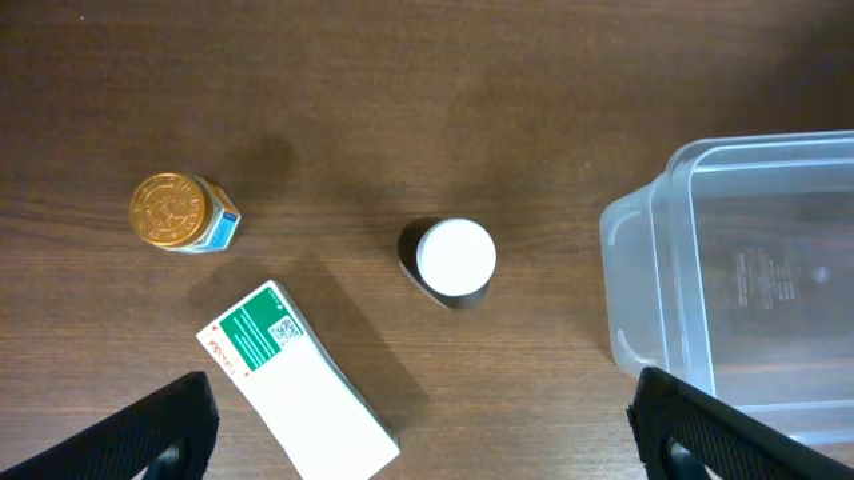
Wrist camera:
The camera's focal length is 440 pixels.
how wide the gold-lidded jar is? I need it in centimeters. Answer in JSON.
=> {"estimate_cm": 4}
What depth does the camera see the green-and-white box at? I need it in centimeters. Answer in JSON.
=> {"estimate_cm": 24}
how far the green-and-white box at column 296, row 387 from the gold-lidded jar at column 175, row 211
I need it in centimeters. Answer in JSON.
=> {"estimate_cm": 11}
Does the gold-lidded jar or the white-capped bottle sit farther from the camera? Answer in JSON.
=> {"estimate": "gold-lidded jar"}
